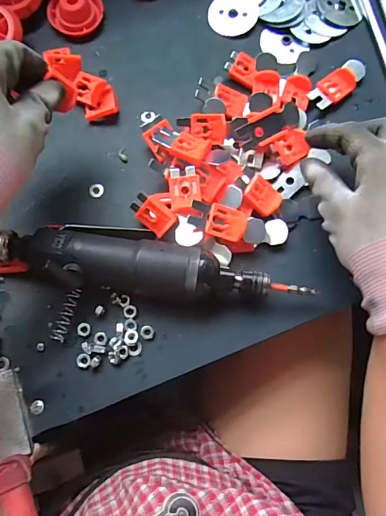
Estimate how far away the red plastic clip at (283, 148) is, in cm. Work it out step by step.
Opposite edges: (264, 152), (305, 131)
Physical size ≈ 3.9 cm
Size in pixels = sqrt((305 - 264)^2 + (152 - 131)^2) = 46 px
Focal length ≈ 400 px
Depth = focal length * physical size / size in pixels = 400 * 3.9 / 46 = 33.9 cm
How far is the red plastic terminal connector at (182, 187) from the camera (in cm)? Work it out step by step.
Opposite edges: (187, 166), (187, 214)
Physical size ≈ 3.8 cm
Size in pixels = 214 - 166 = 48 px
Depth = focal length * physical size / size in pixels = 400 * 3.8 / 48 = 31.7 cm
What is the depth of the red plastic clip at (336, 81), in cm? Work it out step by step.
Opposite edges: (309, 100), (361, 61)
Physical size ≈ 5.8 cm
Size in pixels = sqrt((361 - 309)^2 + (100 - 61)^2) = 65 px
Depth = focal length * physical size / size in pixels = 400 * 5.8 / 65 = 35.7 cm
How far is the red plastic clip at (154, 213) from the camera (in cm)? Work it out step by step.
Opposite edges: (139, 194), (173, 225)
Physical size ≈ 3.7 cm
Size in pixels = sqrt((173 - 139)^2 + (225 - 194)^2) = 46 px
Depth = focal length * physical size / size in pixels = 400 * 3.7 / 46 = 32.2 cm
